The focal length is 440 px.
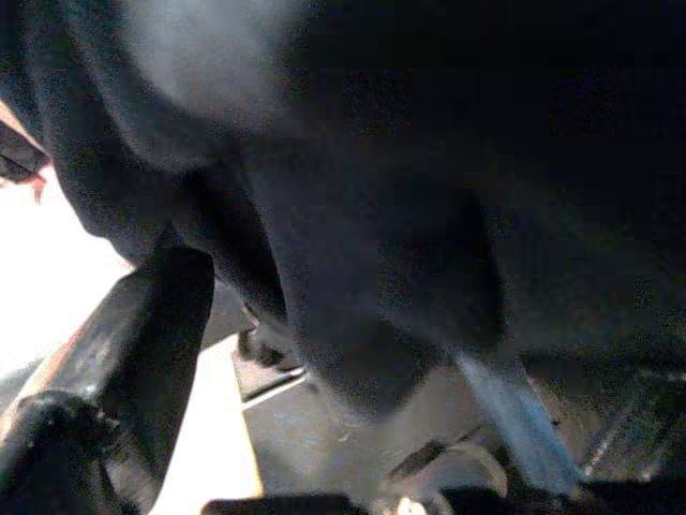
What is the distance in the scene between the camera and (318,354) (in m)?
0.093

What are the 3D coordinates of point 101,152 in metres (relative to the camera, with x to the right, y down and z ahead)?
(-0.046, -0.019, 0.082)

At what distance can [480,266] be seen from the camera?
0.200ft

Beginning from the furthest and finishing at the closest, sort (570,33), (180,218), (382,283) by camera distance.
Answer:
(180,218) → (382,283) → (570,33)

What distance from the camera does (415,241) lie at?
0.201 feet

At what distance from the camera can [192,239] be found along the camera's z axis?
100 millimetres

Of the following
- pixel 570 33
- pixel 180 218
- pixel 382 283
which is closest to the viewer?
pixel 570 33

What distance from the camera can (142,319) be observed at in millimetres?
65

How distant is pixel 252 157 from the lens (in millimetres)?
65

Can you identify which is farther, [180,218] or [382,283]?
[180,218]

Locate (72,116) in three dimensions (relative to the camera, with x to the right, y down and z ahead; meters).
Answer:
(-0.048, -0.025, 0.077)

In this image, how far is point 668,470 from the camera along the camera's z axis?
60 millimetres

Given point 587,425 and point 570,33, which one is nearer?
point 570,33

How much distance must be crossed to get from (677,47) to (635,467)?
0.058 metres

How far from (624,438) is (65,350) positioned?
0.270 feet

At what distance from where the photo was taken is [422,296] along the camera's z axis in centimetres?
6.4

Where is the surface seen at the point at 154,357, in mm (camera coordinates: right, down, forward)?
(-28, 16, 65)

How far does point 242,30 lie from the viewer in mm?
54

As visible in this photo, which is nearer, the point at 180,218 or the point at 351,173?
the point at 351,173

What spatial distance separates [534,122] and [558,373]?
0.142ft

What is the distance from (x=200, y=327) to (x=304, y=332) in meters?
0.020
